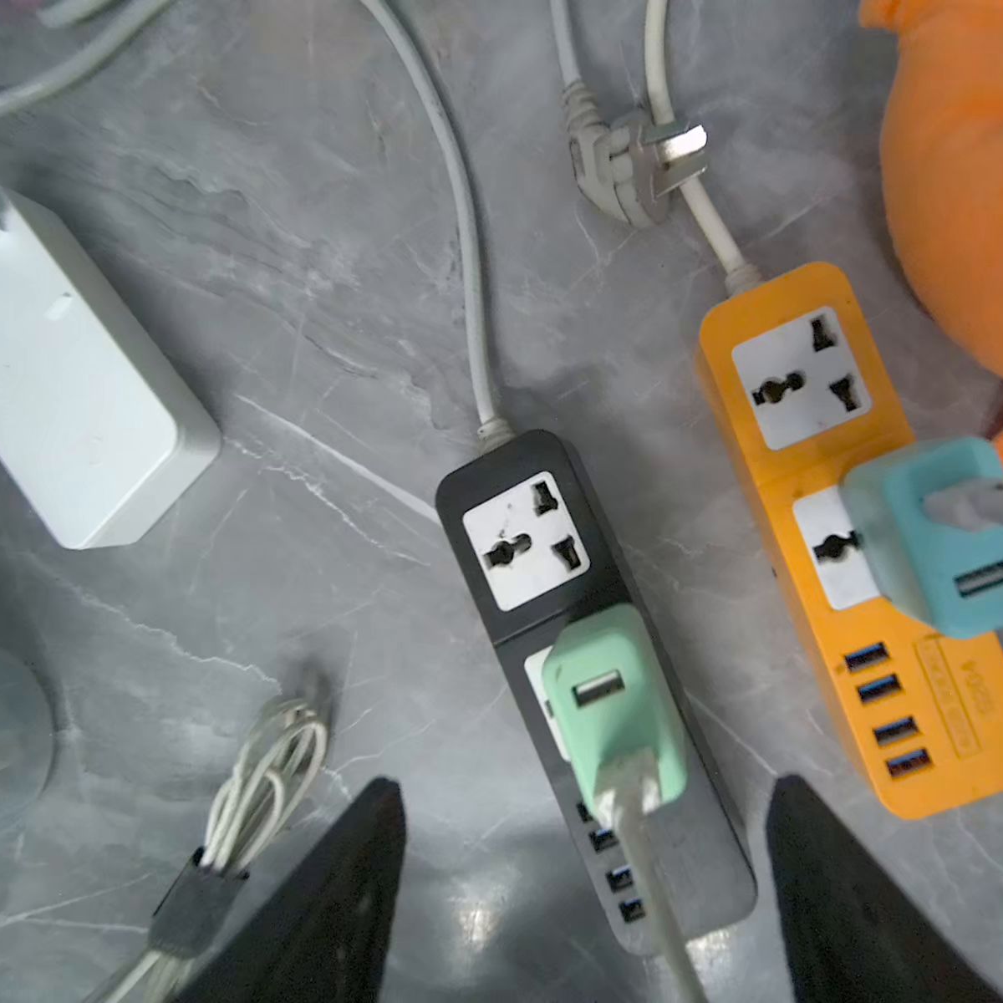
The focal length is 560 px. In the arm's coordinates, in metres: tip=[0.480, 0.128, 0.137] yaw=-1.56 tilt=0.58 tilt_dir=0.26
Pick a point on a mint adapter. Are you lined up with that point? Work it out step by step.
Mint adapter: at (613, 703)
Where the gripper would land: (599, 730)
Gap right in the image ≈ 0.003 m
Gap up in the image ≈ 0.006 m
Image right, in the arm's axes = (cos(yaw), sin(yaw)) = (cos(-1.56), sin(-1.56)) = (0.011, -1.000)
Image up, in the arm's axes = (-sin(yaw), cos(yaw)) = (1.000, 0.011)
Move = gap right × image right + gap up × image up = 0.003 × (0.011, -1.000) + 0.006 × (1.000, 0.011) = (0.006, -0.003) m
Goal = tip + move = (0.480, 0.128) + (0.006, -0.003) = (0.486, 0.125) m
Length of the move = √(0.006² + (-0.003)²) = 0.007 m
Lined up (within 0.02 m)? 0.007 < 0.02, so yes
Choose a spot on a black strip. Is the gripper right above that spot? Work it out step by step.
Black strip: at (506, 452)
Where the gripper would land: (599, 730)
Gap right in the image ≈ -0.037 m
Gap up in the image ≈ 0.070 m
Image right, in the arm's axes = (cos(yaw), sin(yaw)) = (cos(-1.56), sin(-1.56)) = (0.011, -1.000)
Image up, in the arm's axes = (-sin(yaw), cos(yaw)) = (1.000, 0.011)
Move = gap right × image right + gap up × image up = -0.037 × (0.011, -1.000) + 0.070 × (1.000, 0.011) = (0.070, 0.038) m
Goal = tip + move = (0.480, 0.128) + (0.070, 0.038) = (0.550, 0.166) m
Length of the move = √(0.070² + 0.038²) = 0.080 m
Lined up (within 0.02 m)? 0.080 ≥ 0.02, so no
